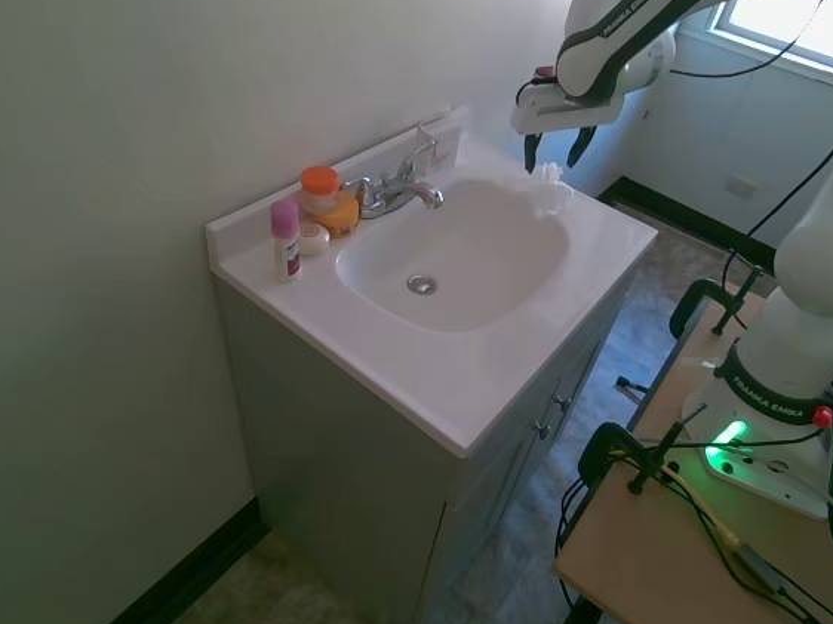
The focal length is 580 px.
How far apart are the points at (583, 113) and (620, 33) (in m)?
0.273
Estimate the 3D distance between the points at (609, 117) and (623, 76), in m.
0.246
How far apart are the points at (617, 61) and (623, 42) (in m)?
0.025
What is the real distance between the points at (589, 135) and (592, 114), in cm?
5.3
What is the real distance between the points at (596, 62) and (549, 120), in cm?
22.3
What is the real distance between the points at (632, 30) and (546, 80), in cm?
23.3
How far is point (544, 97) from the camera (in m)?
0.940
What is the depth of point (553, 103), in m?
0.955
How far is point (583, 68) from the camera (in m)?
0.773
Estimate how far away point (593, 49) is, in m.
0.756
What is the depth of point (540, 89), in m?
0.942
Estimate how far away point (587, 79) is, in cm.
77.6
